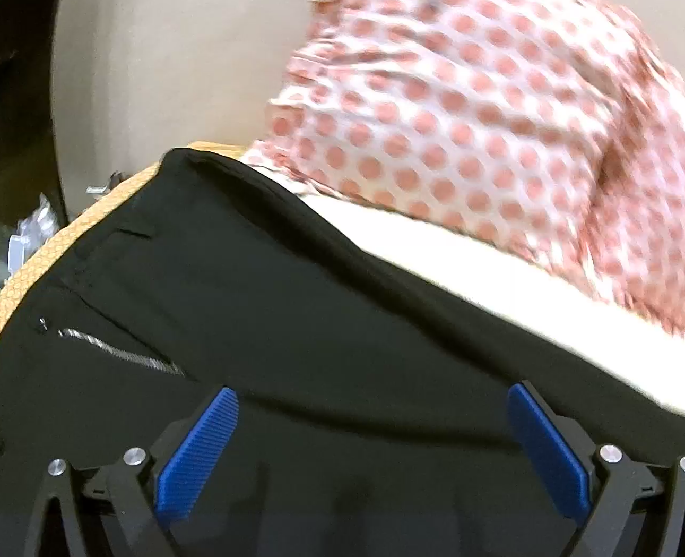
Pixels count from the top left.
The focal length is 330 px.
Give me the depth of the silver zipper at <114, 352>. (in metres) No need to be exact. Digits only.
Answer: 0.18
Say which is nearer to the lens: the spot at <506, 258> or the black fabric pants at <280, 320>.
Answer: black fabric pants at <280, 320>
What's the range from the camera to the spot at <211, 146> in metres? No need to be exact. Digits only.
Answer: 0.47
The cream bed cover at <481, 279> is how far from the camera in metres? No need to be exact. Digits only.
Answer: 0.33
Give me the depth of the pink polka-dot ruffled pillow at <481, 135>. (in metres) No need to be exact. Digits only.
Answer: 0.33
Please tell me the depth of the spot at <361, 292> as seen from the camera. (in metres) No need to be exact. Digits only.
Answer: 0.25
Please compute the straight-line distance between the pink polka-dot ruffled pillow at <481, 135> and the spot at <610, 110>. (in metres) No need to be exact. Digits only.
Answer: 0.22
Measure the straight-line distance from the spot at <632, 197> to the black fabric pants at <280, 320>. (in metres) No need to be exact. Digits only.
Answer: 0.52
